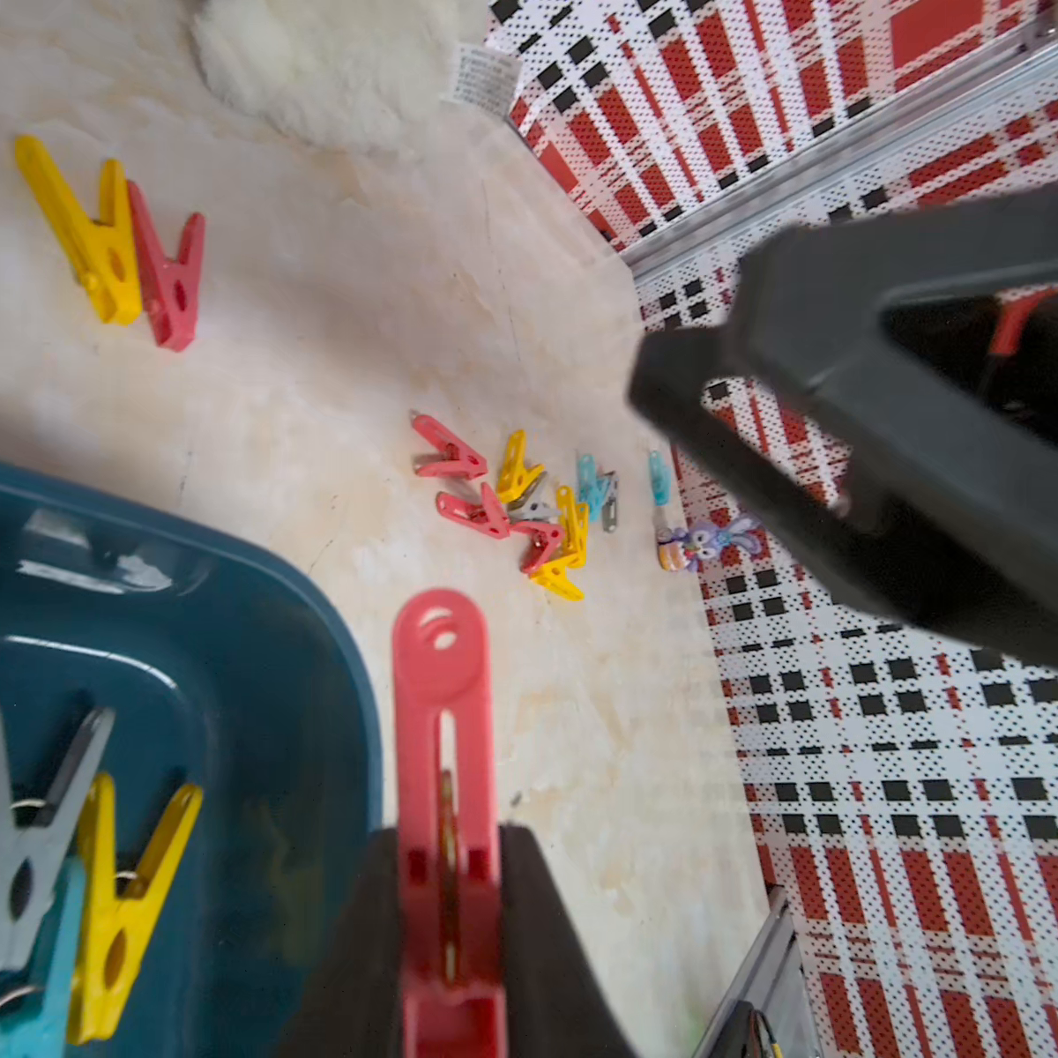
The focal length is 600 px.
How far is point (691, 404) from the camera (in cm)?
12.2
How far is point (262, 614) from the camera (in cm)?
15.8
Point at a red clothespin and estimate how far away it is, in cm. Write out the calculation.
Position in the image: (441, 651)
Opposite edges: (399, 826), (497, 822)
Apparent span = √((497 - 399)² + (826 - 822)²) = 98 px
Actual span ≈ 1.4 cm
Depth = focal length · actual span / apparent span = 600 · 1.4 / 98 = 8.6 cm
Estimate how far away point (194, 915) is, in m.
0.170
